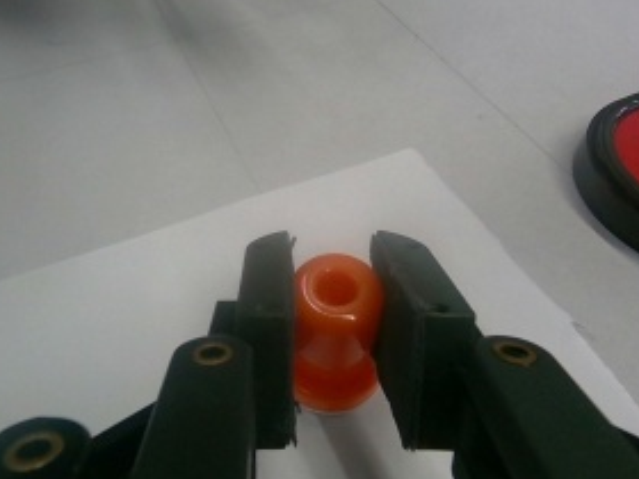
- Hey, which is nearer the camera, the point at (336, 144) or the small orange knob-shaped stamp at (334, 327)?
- the small orange knob-shaped stamp at (334, 327)
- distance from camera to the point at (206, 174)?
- 0.157m
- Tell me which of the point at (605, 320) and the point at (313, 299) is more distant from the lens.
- the point at (605, 320)
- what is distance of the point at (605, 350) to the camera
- 0.123m
